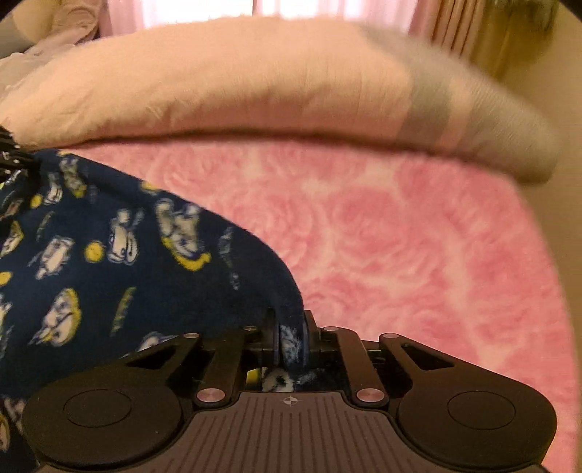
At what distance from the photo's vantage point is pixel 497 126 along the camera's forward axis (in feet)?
0.942

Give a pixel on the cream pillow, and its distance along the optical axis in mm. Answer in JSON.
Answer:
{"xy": [218, 90], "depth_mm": 294}

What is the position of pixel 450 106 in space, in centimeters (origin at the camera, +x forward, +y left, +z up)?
(28.2, -21.0, 19.7)

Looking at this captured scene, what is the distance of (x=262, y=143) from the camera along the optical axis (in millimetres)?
335

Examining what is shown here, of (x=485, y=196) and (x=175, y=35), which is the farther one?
(x=175, y=35)

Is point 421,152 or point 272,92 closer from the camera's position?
point 272,92

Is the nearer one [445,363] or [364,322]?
[445,363]

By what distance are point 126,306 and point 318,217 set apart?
188mm

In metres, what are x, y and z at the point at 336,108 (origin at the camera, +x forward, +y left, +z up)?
(0.306, -0.054, 0.181)

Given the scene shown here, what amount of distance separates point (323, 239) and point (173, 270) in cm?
13.6

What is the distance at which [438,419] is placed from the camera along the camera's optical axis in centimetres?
4.5

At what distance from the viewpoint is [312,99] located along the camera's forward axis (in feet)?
0.981

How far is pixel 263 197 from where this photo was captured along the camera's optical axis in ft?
0.908

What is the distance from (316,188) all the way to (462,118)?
0.236 meters

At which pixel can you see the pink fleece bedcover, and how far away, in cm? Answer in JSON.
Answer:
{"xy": [418, 236], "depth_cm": 25.9}

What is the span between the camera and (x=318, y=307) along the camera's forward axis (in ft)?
0.688

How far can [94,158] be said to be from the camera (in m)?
0.303

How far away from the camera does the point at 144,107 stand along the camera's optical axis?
30.3 cm

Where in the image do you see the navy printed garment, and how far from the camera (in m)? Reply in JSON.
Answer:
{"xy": [109, 255], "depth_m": 0.178}

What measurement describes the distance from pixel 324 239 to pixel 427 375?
0.194 meters
